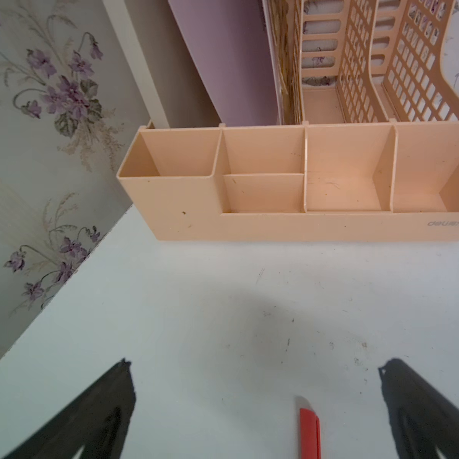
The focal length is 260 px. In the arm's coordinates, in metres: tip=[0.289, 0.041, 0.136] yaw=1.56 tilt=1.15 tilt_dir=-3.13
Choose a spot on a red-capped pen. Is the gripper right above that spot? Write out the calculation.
Red-capped pen: at (309, 433)
Going straight down, the gripper lands at: (268, 411)
Offset right in the picture ≈ 0.029 m
Offset up in the picture ≈ -0.013 m
Picture right, in the arm's axes = (cos(yaw), sin(yaw)) = (cos(1.56), sin(1.56)) = (0.011, 1.000)
Picture up, in the arm's axes = (-sin(yaw), cos(yaw)) = (-1.000, 0.011)
Move = offset right × picture right + offset up × picture up = 0.029 × (0.011, 1.000) + (-0.013) × (-1.000, 0.011) = (0.013, 0.029) m
Target = tip + move = (0.289, 0.041) + (0.013, 0.029) = (0.302, 0.070) m
Length of the move = √(0.013² + 0.029²) = 0.032 m
Lined up (within 0.02 m)? 0.032 ≥ 0.02, so no
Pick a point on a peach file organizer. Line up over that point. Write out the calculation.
Peach file organizer: at (294, 190)
Going straight down, the gripper lands at: (268, 411)
Offset right in the picture ≈ 0.030 m
Offset up in the picture ≈ 0.168 m
Picture right, in the arm's axes = (cos(yaw), sin(yaw)) = (cos(1.56), sin(1.56)) = (0.011, 1.000)
Picture up, in the arm's axes = (-sin(yaw), cos(yaw)) = (-1.000, 0.011)
Move = offset right × picture right + offset up × picture up = 0.030 × (0.011, 1.000) + 0.168 × (-1.000, 0.011) = (-0.168, 0.032) m
Target = tip + move = (0.289, 0.041) + (-0.168, 0.032) = (0.121, 0.073) m
Length of the move = √((-0.168)² + 0.032²) = 0.171 m
Lined up to begin with (within 0.02 m)? 0.171 ≥ 0.02, so no
